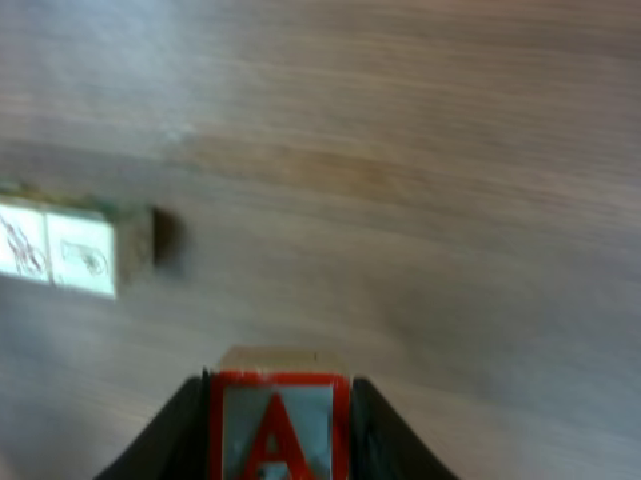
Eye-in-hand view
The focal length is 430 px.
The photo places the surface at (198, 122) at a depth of 166 mm.
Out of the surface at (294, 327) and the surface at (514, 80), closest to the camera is the surface at (514, 80).
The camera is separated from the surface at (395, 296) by 177 mm.
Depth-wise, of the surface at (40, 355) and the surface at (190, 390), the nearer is the surface at (190, 390).
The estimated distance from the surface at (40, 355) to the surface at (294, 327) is 142 mm.
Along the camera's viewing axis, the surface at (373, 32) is 148 mm out.
